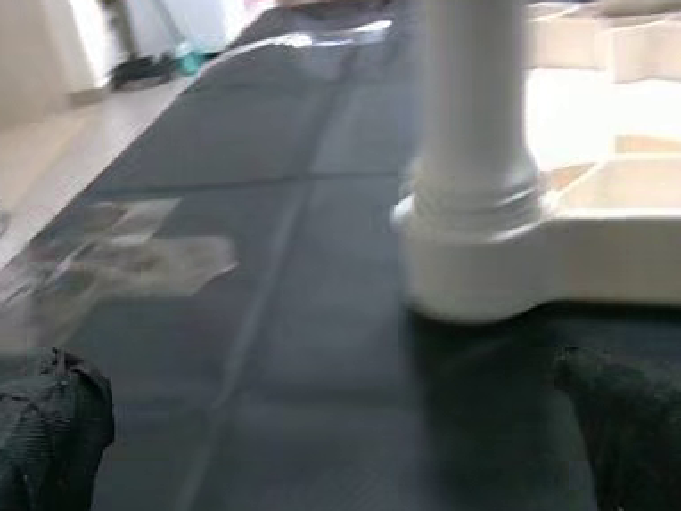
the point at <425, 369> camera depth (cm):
27.6
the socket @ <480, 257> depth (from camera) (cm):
28.1
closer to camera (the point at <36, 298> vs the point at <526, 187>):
point at <526, 187>
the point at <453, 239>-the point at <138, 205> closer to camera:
point at <453, 239>
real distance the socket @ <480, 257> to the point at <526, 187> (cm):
3.0
